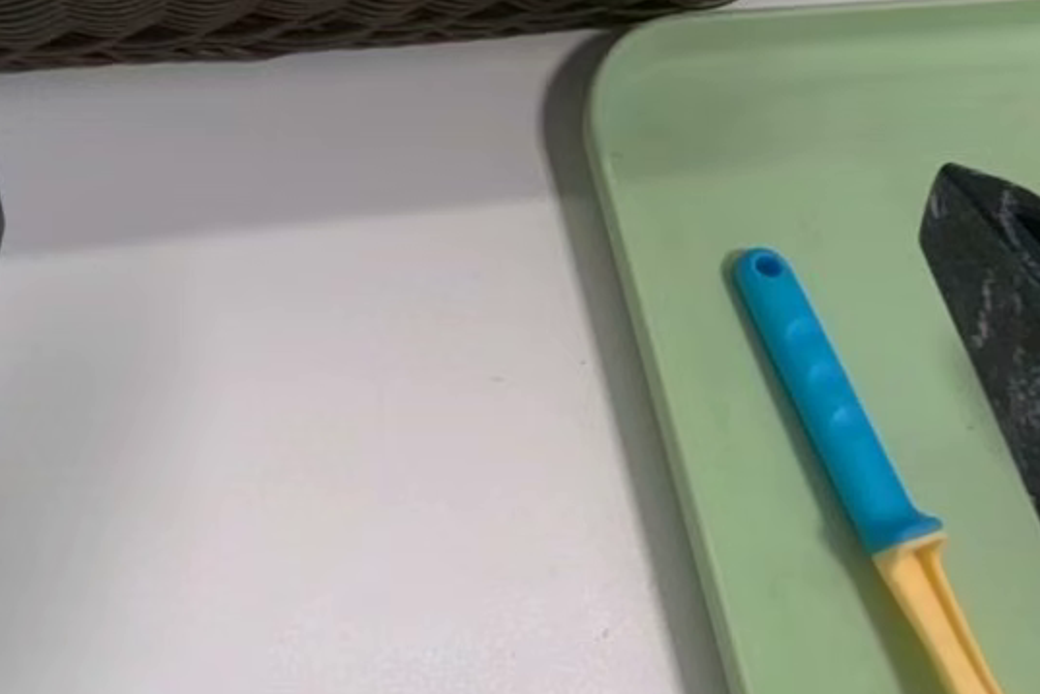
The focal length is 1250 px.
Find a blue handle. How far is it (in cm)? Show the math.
Location: (796, 346)
Edge pixels: (742, 259), (905, 541)
Size in pixels = sqrt((905 - 742)^2 + (541 - 259)^2) = 326 px
Physical size ≈ 7.4 cm
Depth = focal length * physical size / size in pixels = 1250 * 7.4 / 326 = 28.4 cm
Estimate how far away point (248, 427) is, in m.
0.284
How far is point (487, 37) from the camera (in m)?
0.335
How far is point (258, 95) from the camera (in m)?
0.321
